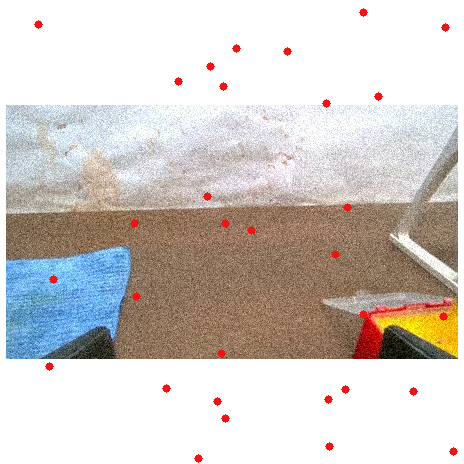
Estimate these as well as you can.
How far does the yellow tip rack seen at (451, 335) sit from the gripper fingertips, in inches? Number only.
10.3

